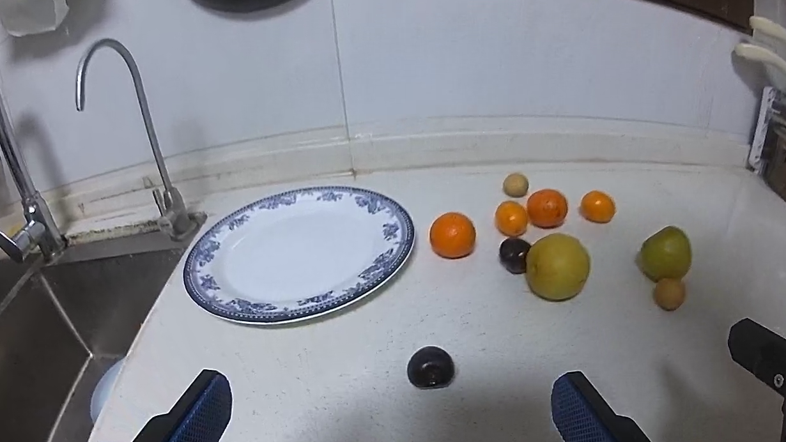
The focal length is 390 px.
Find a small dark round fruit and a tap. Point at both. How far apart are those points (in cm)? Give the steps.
Small dark round fruit: pixel (429, 369), depth ≈ 22.1 cm
Tap: pixel (177, 222), depth ≈ 43.0 cm
Offset across the image ≈ 30.5 cm
Depth offset = 43.0 − 22.1 = 20.9 cm
Total distance = √(offset across the image² + depth offset²) = √(30.5² + 20.9²) = 37.0 cm
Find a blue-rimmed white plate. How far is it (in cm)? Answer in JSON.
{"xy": [298, 253], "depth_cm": 35.4}
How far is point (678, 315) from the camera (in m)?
0.25
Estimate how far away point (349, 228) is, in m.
0.38
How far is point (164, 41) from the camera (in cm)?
38.4
